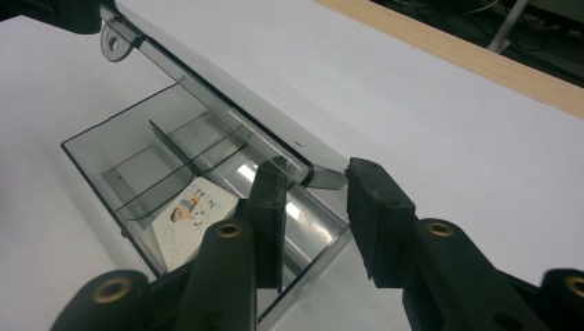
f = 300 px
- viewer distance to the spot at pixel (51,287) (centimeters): 19.4
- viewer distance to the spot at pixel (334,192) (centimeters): 23.7
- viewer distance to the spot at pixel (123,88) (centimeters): 30.7
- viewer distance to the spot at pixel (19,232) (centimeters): 21.6
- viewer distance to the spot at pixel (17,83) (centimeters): 31.0
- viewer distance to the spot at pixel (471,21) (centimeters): 154.4
